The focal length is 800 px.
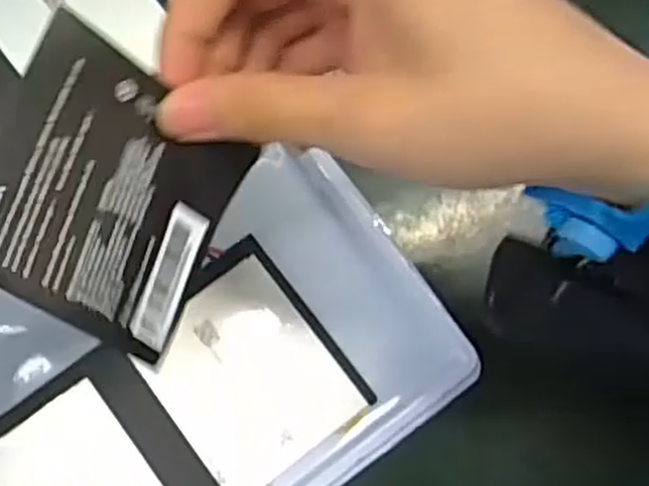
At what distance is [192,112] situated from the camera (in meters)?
0.24

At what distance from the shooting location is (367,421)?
352mm

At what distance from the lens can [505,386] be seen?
0.38 meters

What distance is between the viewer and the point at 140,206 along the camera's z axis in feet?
0.77

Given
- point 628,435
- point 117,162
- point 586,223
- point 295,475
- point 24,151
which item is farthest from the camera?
point 628,435

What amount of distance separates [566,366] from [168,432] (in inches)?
7.10

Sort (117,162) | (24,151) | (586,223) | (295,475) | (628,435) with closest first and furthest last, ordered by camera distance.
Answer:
(24,151) → (117,162) → (586,223) → (295,475) → (628,435)

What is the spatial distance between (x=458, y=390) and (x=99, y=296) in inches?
7.70

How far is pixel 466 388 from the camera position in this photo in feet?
1.21

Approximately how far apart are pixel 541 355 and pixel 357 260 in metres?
0.09

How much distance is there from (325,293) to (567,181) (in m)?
0.15

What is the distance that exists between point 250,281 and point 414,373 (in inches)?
3.20

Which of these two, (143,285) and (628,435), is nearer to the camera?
(143,285)

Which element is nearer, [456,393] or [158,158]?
[158,158]

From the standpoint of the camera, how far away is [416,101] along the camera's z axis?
0.709 feet

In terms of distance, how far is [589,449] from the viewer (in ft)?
1.28

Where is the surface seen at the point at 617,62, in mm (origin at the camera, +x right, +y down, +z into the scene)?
(74, -47, 227)

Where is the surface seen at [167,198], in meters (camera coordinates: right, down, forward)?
(-0.048, -0.014, 0.242)

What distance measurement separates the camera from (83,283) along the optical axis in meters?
0.21

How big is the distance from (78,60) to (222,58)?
0.163 ft

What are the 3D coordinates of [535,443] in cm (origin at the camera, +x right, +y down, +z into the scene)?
(9.3, 9.2, 38.6)

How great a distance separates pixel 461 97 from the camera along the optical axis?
8.50 inches

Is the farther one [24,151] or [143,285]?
[143,285]
